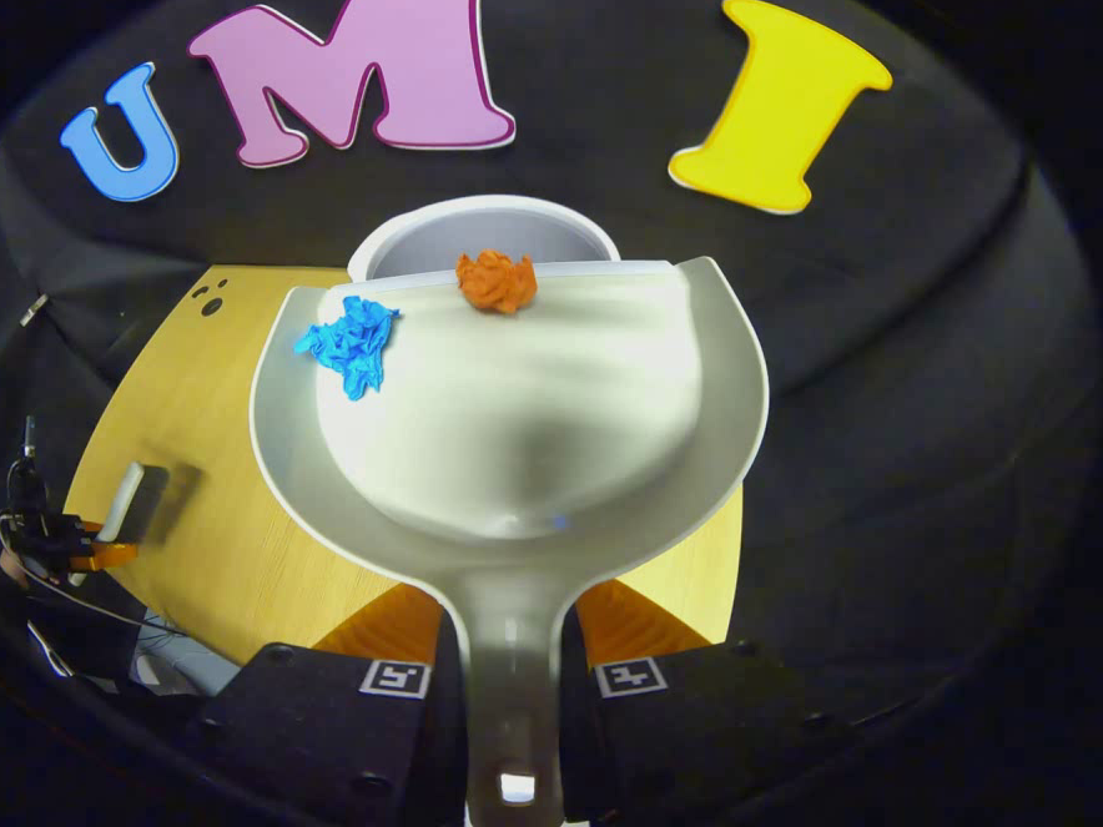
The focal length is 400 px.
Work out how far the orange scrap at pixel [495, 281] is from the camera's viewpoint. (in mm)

Roughly 169 millimetres.

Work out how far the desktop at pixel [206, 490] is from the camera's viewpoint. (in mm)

Roughly 435 millimetres.

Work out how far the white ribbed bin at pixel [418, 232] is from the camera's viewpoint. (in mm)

Roughly 366 millimetres.

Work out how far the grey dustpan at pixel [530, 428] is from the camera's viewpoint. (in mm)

Roughly 156 millimetres.

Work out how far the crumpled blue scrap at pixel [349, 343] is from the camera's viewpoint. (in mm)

Roughly 165 millimetres.

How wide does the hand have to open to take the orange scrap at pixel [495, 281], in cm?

Roughly 3.5 centimetres.

